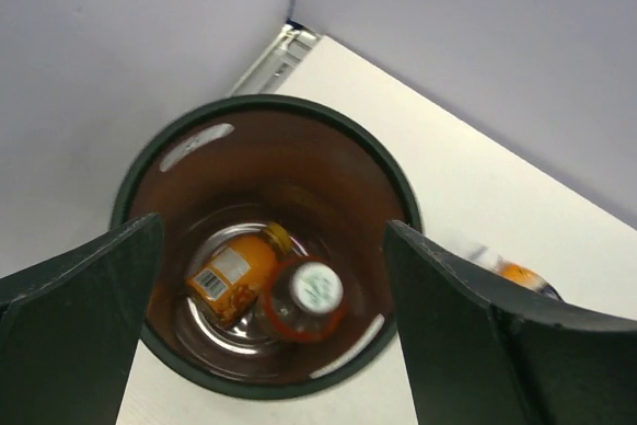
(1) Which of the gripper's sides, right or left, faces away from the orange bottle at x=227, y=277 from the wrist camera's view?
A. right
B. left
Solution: A
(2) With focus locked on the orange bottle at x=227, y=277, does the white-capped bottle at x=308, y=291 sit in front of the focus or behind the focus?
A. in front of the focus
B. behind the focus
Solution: A
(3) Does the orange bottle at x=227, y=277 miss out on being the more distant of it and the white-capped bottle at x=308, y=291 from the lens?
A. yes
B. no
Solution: B
